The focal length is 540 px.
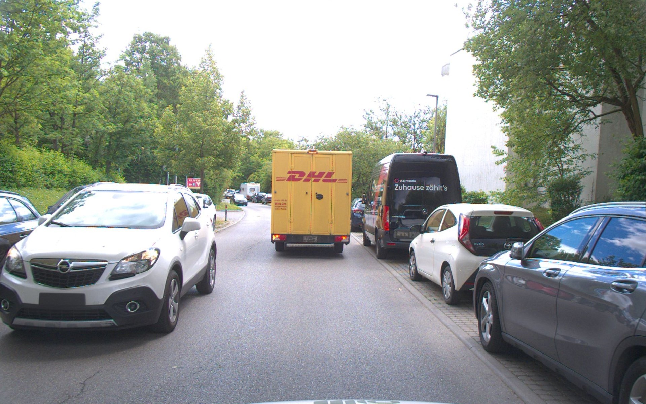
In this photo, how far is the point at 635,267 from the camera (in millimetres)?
3400

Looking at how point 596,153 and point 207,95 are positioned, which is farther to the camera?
point 207,95

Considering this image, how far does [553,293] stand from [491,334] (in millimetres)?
1528

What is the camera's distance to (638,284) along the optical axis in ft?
10.7

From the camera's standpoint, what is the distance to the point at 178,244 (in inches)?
257

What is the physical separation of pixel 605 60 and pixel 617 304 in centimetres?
1056

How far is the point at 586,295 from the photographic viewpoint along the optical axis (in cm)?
377

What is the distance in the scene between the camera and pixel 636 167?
10.6 metres

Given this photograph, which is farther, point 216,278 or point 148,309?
point 216,278

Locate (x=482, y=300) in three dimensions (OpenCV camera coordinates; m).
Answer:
(1.67, 1.05, 5.88)

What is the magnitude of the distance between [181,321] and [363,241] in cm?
1300

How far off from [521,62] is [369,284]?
5.71m

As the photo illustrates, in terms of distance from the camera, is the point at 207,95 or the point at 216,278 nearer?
the point at 216,278

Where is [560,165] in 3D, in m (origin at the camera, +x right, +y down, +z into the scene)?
(7.51, -1.03, 17.59)

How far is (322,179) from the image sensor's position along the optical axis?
45.4 feet

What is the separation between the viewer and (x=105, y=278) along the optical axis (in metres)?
5.68

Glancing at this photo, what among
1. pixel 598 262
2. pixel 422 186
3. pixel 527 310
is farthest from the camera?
pixel 422 186

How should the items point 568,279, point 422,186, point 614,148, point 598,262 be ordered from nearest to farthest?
point 598,262, point 568,279, point 422,186, point 614,148

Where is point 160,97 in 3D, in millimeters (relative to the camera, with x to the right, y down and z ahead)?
(-15319, -8829, 49735)

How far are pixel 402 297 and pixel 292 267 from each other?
3870mm

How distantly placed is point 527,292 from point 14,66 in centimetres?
1839

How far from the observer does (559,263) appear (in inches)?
172

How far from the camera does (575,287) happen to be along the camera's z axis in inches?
157
